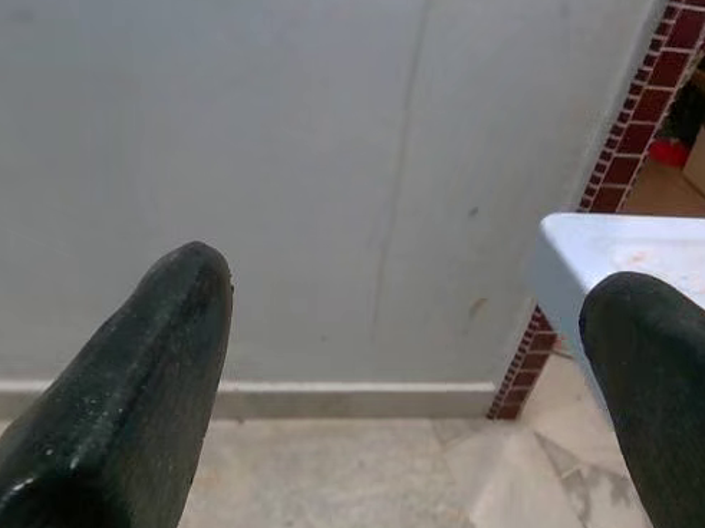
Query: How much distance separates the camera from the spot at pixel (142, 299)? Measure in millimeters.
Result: 79 millimeters
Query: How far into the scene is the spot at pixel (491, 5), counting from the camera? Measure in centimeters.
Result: 72.0 centimeters
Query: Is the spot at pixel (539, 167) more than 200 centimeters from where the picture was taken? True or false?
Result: false
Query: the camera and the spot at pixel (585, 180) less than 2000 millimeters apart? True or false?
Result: true
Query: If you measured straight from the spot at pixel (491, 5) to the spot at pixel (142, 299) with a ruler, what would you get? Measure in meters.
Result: 0.747 meters
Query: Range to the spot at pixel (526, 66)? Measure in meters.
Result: 0.778 meters
